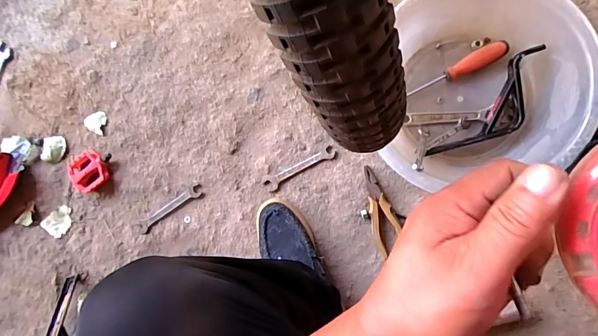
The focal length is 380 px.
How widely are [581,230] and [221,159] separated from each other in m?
0.64

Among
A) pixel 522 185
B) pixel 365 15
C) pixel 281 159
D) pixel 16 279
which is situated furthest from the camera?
pixel 16 279

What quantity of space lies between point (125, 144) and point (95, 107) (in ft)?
0.33

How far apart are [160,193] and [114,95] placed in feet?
0.72

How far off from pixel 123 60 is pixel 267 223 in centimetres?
43.7

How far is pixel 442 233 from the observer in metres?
0.20

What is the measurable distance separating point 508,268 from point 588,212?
0.152ft

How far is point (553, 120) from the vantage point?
60.9 cm

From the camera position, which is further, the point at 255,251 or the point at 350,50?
the point at 255,251

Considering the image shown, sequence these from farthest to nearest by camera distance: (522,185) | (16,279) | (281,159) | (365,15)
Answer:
(16,279), (281,159), (522,185), (365,15)

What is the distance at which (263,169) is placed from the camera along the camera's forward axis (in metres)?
0.74

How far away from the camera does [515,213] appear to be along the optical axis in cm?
17.4

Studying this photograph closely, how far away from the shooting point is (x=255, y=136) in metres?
0.74

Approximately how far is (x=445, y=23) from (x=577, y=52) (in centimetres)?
20.7

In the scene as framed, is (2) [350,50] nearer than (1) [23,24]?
Yes

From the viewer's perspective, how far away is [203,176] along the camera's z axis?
75.6 cm

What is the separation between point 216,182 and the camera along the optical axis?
755mm

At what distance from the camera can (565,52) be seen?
579 mm

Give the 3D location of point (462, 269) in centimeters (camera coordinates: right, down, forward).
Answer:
(7.7, 4.8, 17.8)

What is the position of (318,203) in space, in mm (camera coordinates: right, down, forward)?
(38, 67, 727)

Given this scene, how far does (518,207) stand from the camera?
0.17 m

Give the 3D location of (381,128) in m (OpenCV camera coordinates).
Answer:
(0.050, -0.023, 0.227)
